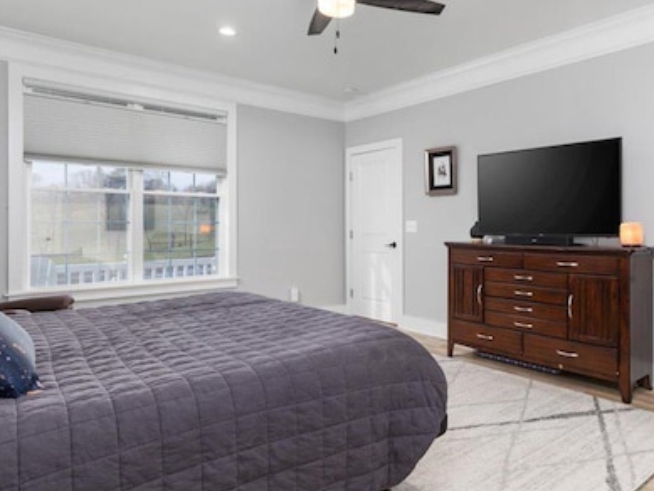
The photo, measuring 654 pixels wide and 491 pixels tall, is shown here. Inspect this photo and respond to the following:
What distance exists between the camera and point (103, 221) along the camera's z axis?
4674mm

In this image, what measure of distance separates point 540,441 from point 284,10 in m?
3.19

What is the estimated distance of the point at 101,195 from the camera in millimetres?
4645

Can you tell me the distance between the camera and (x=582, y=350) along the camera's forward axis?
10.4ft

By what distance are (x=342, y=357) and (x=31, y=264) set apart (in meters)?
3.52

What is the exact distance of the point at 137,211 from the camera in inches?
188

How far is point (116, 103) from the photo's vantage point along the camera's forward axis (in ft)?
15.1

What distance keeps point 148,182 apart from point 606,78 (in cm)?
412

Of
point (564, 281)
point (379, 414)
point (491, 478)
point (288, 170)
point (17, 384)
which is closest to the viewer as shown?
point (17, 384)

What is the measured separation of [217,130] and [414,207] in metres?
2.20

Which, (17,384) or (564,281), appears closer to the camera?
(17,384)

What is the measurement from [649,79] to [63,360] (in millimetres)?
3812

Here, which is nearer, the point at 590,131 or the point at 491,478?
the point at 491,478

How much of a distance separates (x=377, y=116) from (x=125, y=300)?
127 inches

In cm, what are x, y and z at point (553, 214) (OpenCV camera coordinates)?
(178, -24, 356)

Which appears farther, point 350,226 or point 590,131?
point 350,226

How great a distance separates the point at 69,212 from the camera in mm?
4522

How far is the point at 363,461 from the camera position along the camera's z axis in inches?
69.8

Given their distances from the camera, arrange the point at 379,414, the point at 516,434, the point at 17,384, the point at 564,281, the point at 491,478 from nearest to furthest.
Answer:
the point at 17,384 → the point at 379,414 → the point at 491,478 → the point at 516,434 → the point at 564,281

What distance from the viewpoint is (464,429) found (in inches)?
107

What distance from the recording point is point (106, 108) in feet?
14.9

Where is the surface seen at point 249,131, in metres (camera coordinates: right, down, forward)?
(-0.80, -1.22, 5.27)

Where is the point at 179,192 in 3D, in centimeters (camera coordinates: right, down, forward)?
(-142, -53, 499)
